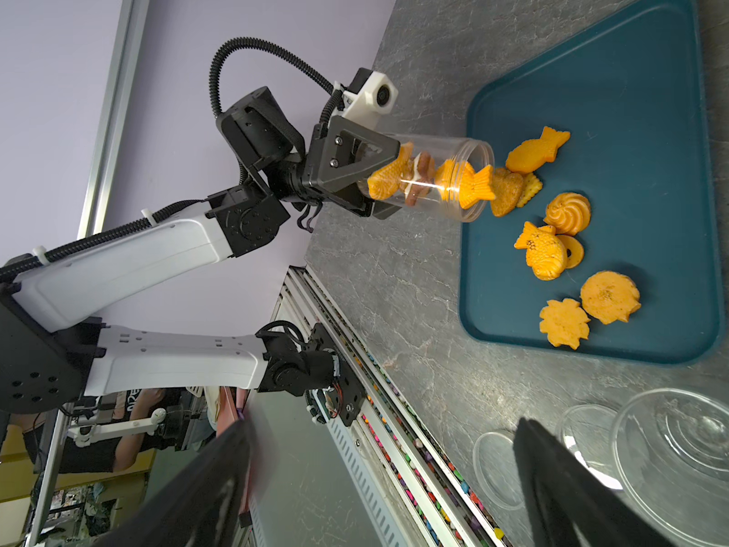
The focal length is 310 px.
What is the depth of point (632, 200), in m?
0.272
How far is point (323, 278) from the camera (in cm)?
66.2
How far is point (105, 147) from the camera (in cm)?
48.7
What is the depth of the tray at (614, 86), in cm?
28.9
